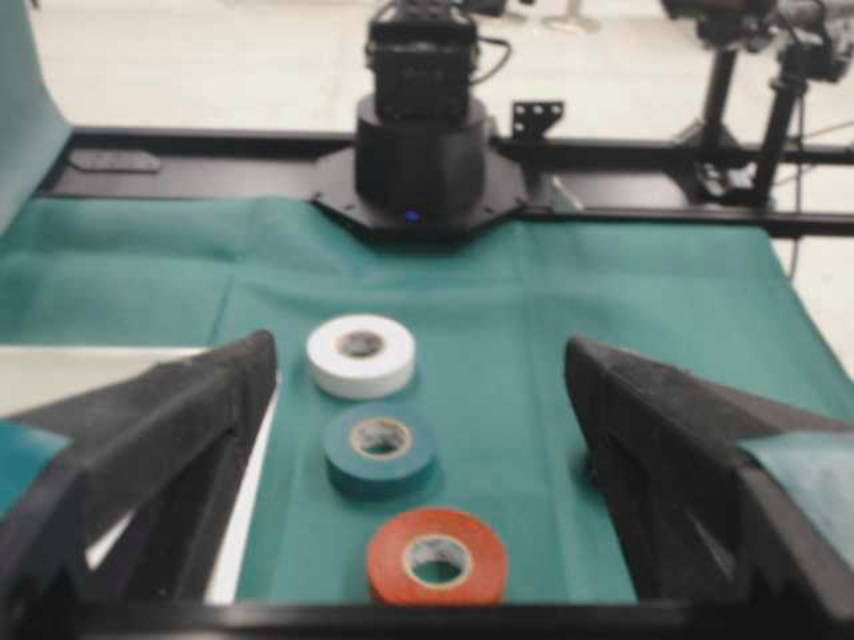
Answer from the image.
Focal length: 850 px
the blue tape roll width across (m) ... 0.067
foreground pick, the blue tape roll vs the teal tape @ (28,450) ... teal tape
